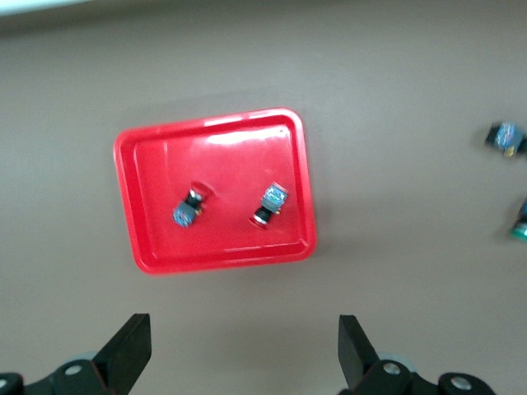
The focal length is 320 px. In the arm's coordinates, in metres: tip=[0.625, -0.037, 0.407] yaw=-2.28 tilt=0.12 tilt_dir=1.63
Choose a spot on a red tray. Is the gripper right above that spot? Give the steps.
Red tray: at (242, 152)
Going straight down, the gripper lands at: (279, 198)
Error right in the picture ≈ -0.066 m
Error up in the picture ≈ 0.077 m
Picture right, in the arm's axes = (cos(yaw), sin(yaw)) = (cos(-2.28), sin(-2.28)) = (-0.651, -0.759)
Picture up, in the arm's axes = (-sin(yaw), cos(yaw)) = (0.759, -0.651)
Move = error right * picture right + error up * picture up = -0.066 * (-0.651, -0.759) + 0.077 * (0.759, -0.651) = (0.101, 0.000) m
Target = tip + move = (0.625, -0.037) + (0.101, 0.000) = (0.726, -0.037) m
Length of the move = sqrt(0.101^2 + 0.000^2) = 0.101 m
Lined up (within 0.02 m)? 0.101 >= 0.02, so no
